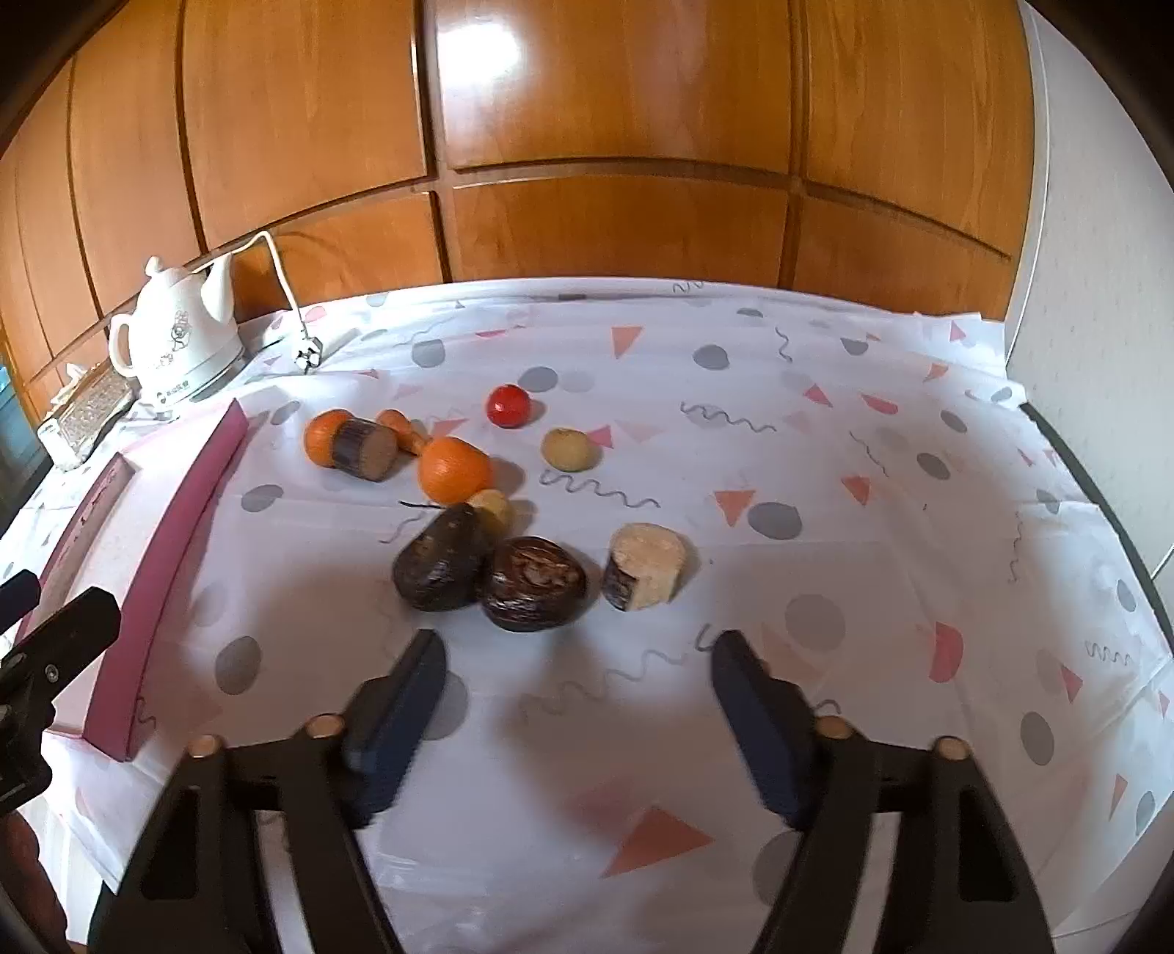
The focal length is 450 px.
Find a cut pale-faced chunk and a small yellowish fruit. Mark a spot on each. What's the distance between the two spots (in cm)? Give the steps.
Cut pale-faced chunk: pixel (646, 566), depth ≈ 17.7 cm
Small yellowish fruit: pixel (567, 450), depth ≈ 24.7 cm
Difference in the image plane ≈ 6.4 cm
Depth difference = 24.7 − 17.7 = 7.0 cm
Total distance = √(difference in the image plane² + depth difference²) = √(6.4² + 7.0²) = 9.5 cm
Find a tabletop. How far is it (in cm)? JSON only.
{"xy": [844, 412], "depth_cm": 29.7}
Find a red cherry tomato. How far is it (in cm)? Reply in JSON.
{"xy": [508, 406], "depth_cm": 27.9}
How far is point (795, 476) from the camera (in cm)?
24.7
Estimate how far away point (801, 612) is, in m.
0.180
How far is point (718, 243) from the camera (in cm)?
40.9
